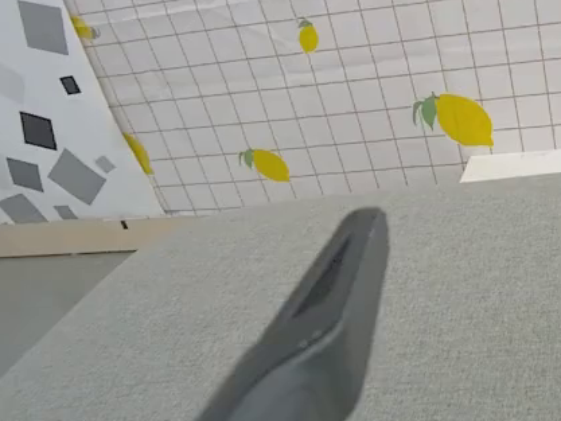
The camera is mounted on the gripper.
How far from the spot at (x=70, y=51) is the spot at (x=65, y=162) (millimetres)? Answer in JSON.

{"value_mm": 230}

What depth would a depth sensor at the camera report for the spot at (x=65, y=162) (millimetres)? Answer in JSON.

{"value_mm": 1343}

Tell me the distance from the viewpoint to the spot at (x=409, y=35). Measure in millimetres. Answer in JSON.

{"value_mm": 937}

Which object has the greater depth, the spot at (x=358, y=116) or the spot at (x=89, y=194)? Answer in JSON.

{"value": "spot at (x=89, y=194)"}

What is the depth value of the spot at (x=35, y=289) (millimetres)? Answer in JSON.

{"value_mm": 1428}

